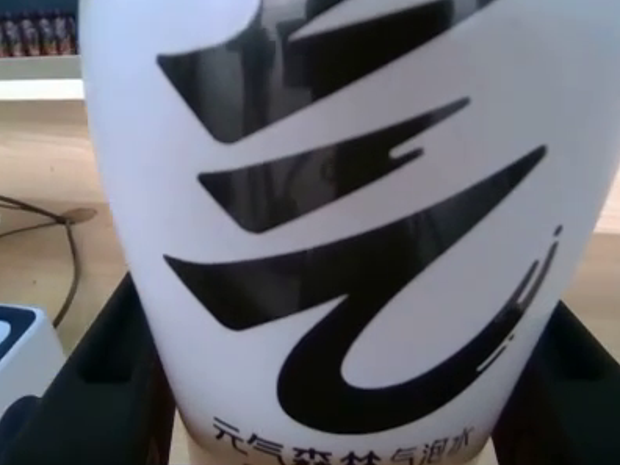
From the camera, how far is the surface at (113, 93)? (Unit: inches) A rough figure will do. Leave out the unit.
2
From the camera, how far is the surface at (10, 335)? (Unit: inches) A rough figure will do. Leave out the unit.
12
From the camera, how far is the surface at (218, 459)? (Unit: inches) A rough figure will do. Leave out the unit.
3
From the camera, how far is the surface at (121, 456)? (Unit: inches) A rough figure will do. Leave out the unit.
3
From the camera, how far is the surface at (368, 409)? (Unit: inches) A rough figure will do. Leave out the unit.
3
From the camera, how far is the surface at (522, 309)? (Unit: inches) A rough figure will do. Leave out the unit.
3
